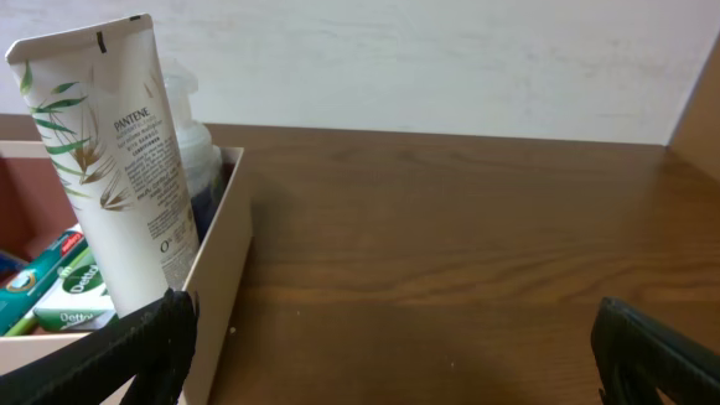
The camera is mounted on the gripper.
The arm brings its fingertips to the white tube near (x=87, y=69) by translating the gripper 123 millimetres left, 45 millimetres up and 91 millimetres forward.
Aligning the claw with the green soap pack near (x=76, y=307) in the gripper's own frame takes 208 millimetres left and 113 millimetres down.
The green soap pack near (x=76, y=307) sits 270 millimetres from the gripper's fingertips.
